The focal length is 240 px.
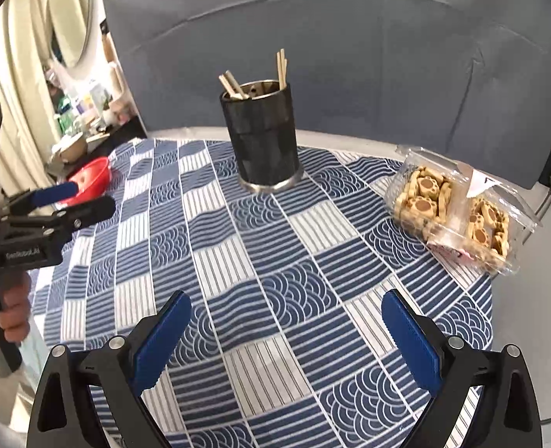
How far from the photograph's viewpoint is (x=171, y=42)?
429mm

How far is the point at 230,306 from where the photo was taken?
0.266 meters

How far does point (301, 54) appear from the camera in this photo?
1.196 feet

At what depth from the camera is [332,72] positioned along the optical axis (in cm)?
37.0

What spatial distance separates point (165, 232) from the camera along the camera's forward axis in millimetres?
365

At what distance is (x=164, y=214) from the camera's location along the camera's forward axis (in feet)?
1.297

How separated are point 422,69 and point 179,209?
0.489 meters

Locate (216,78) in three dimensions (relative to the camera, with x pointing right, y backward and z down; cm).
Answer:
(-14.1, -47.9, -34.2)

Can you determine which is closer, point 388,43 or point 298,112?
point 388,43

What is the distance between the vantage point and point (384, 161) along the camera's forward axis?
402 millimetres

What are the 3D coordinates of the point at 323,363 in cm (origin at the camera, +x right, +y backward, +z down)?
(4.7, -20.8, 14.0)

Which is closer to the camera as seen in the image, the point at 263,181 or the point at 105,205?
the point at 105,205

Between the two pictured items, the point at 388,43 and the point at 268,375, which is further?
the point at 388,43

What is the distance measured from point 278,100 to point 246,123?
5.3 centimetres

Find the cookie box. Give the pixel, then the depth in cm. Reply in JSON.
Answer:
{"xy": [461, 208], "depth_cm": 25.8}

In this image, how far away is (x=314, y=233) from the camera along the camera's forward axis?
0.319 meters

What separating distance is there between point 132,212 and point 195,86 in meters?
0.354

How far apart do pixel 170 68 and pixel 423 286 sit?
71.8 cm
